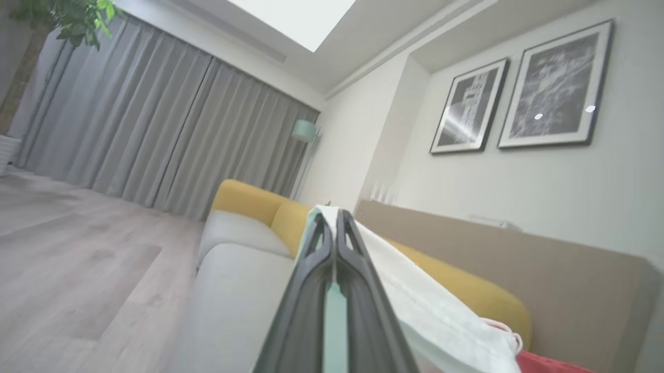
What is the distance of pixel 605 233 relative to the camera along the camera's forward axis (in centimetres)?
89.1

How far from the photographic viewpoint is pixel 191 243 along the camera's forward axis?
7.359 ft

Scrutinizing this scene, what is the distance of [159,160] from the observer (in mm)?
3013

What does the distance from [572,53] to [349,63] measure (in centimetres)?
212.4

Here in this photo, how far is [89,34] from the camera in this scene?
6.934 feet

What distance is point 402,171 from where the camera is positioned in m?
2.057

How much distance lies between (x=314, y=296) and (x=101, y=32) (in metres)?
4.069

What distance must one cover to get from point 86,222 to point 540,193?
2867mm

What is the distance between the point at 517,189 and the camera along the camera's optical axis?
4.036 ft

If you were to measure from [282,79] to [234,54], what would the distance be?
66.4 centimetres

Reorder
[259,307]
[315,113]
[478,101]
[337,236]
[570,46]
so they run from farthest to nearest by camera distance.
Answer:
[315,113]
[478,101]
[570,46]
[259,307]
[337,236]

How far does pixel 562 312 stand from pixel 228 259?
1214 mm

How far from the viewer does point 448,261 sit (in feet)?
3.666

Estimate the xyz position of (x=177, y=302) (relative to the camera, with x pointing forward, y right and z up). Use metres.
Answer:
(1.271, -0.789, -0.537)

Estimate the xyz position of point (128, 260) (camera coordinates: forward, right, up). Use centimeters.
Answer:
(150.7, -123.7, -38.5)

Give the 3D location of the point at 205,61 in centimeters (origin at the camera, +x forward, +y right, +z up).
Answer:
(311.8, -158.3, 169.8)

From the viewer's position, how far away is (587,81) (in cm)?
107.6

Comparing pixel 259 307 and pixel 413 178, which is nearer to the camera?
pixel 259 307

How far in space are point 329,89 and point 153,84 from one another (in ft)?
7.142

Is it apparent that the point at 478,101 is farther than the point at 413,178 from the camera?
No

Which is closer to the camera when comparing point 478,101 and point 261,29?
point 478,101

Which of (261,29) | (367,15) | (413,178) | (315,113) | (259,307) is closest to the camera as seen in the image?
(259,307)

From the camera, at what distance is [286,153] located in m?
3.653
